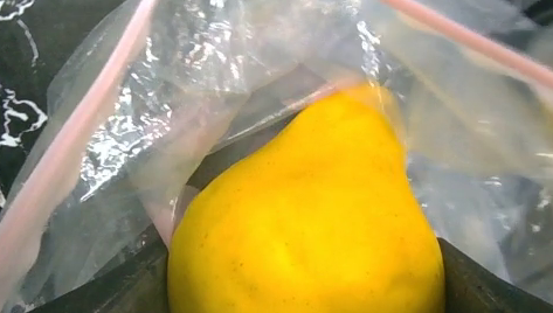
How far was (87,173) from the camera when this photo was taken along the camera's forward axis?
162 mm

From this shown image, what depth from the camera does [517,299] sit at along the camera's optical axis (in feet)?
0.292

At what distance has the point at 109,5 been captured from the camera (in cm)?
16.6

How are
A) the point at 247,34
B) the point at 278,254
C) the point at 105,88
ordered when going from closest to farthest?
the point at 278,254 → the point at 105,88 → the point at 247,34

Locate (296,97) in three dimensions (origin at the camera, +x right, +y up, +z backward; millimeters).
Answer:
(8, 22, -192)

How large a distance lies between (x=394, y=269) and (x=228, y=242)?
0.121 feet

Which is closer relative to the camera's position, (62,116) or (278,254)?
(278,254)

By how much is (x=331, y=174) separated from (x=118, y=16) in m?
0.092

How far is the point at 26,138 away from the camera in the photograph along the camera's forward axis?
6.49 inches

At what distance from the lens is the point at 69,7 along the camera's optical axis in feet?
0.528

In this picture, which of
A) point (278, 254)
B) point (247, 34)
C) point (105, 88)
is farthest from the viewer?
point (247, 34)

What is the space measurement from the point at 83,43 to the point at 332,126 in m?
0.085

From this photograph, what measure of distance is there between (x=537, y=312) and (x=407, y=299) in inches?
1.17

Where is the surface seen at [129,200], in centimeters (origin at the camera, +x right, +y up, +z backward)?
(-4.7, -1.4, -16.6)

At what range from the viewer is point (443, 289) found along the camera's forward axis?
0.112m

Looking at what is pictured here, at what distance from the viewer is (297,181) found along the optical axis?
12.2cm

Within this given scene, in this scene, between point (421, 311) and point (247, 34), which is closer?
point (421, 311)

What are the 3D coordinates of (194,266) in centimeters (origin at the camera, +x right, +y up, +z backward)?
(-1.8, -2.5, -11.3)

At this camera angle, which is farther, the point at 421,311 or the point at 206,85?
the point at 206,85

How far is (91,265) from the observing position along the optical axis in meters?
0.165

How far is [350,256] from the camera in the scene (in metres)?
0.107

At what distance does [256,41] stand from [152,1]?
3.7cm

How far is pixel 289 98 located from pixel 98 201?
3.00 inches
